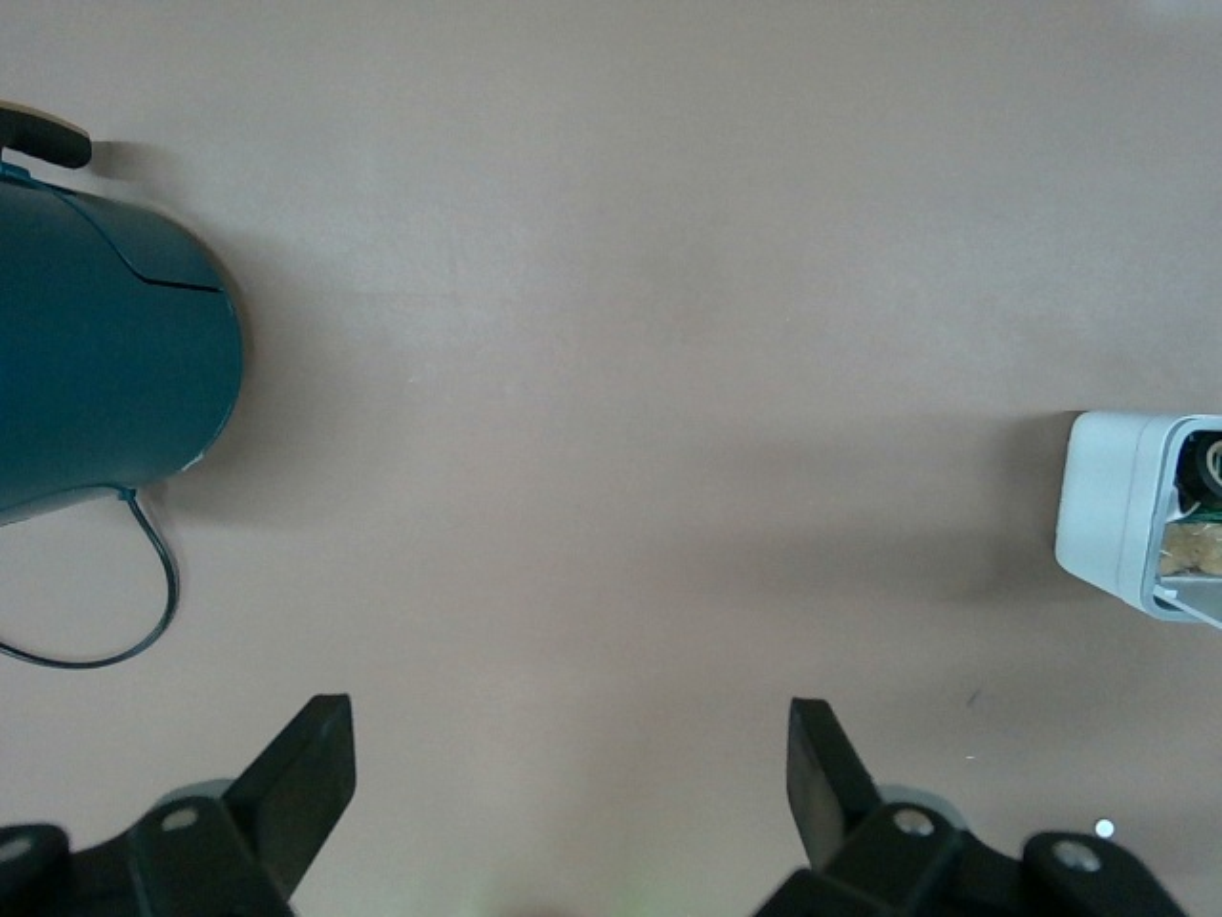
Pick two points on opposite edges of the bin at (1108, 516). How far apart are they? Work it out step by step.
Actual size: about 14.4 cm
Edges: (1137, 413), (1137, 610)
Size in pixels = 610 - 413 = 197 px
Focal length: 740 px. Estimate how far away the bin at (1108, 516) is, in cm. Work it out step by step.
Depth = focal length * actual size / size in pixels = 740 * 14.4 / 197 = 54.1 cm
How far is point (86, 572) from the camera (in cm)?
63.9
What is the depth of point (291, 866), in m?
0.134
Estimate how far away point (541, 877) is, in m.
0.691
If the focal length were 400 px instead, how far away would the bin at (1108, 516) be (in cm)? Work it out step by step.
Depth = focal length * actual size / size in pixels = 400 * 14.4 / 197 = 29.2 cm
